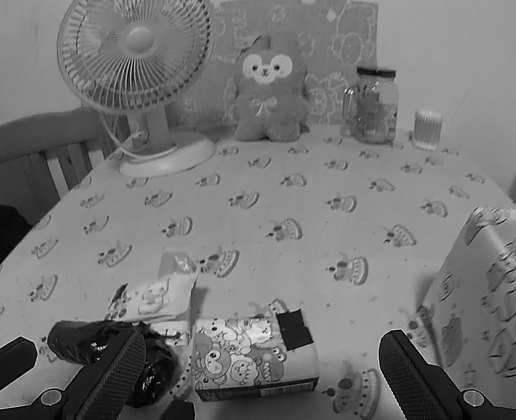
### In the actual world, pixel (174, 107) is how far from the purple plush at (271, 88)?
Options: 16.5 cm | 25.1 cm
25.1 cm

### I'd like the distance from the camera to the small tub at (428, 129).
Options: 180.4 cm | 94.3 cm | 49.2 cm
49.2 cm

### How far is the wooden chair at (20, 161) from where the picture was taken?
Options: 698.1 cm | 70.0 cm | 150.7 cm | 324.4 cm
70.0 cm

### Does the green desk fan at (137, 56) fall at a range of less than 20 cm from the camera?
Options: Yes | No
No

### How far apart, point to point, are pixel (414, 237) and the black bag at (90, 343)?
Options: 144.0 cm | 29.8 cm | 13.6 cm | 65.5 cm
29.8 cm

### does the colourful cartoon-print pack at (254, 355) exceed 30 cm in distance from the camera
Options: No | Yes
No

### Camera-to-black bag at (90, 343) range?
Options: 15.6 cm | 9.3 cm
15.6 cm

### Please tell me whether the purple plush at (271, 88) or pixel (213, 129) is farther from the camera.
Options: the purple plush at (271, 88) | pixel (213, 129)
pixel (213, 129)

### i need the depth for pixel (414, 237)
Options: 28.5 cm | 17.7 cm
28.5 cm

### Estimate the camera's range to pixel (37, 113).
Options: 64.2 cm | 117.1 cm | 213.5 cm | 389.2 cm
64.2 cm

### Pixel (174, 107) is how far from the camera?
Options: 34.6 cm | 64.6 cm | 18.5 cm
64.6 cm

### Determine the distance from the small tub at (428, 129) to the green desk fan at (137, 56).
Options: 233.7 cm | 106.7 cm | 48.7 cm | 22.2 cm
48.7 cm

